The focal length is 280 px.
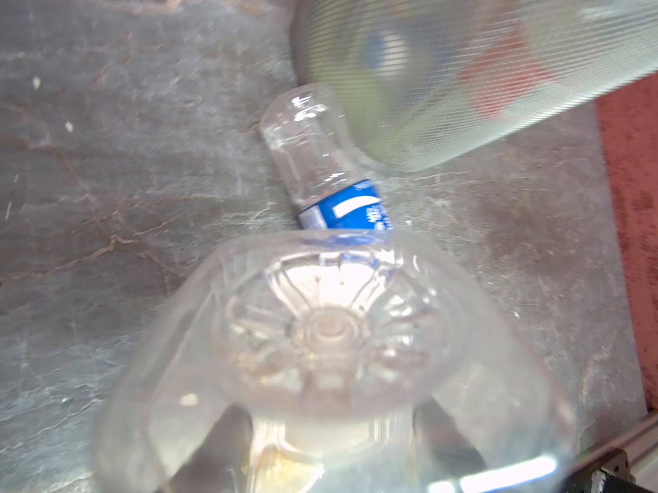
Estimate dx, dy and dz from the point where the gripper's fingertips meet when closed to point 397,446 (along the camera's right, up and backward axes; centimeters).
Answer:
(2.3, -1.4, -0.1)

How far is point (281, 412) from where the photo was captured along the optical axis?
107mm

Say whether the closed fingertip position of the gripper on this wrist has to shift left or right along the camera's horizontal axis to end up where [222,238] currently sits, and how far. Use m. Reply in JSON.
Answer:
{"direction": "left", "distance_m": 0.082}

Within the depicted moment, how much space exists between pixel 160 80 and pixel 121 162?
0.220 ft

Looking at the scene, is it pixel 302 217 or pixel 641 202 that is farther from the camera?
pixel 641 202

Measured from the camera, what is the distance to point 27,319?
15.9 centimetres

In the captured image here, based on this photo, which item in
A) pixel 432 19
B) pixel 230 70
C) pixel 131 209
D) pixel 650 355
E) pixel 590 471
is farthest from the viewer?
pixel 650 355

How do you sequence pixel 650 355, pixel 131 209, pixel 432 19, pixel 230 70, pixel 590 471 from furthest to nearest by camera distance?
pixel 650 355, pixel 590 471, pixel 230 70, pixel 131 209, pixel 432 19

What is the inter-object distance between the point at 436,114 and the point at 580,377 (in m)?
0.47

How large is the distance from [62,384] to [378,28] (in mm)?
276

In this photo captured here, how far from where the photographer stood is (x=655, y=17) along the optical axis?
11.3cm

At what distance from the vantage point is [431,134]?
21.6 centimetres

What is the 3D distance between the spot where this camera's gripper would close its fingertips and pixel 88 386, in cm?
16.3

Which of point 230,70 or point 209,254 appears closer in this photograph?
point 209,254

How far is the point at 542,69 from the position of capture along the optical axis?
0.15 m

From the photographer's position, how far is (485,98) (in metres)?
0.17

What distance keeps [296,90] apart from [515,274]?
0.37m

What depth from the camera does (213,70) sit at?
0.744 feet

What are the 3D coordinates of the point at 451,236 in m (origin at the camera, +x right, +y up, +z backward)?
(0.147, 0.011, -0.330)

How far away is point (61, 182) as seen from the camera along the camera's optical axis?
174mm

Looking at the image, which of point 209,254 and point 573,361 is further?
point 573,361

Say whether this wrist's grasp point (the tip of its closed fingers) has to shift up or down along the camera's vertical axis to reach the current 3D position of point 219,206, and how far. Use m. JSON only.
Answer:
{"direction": "up", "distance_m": 0.079}

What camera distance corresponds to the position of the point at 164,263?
0.634 ft

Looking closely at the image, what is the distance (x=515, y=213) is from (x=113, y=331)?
0.47 meters

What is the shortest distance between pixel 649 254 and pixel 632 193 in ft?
0.41

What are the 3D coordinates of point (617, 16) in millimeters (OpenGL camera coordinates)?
(126, 93, -118)

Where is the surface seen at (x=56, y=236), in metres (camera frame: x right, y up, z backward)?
(-0.164, 0.006, -0.170)
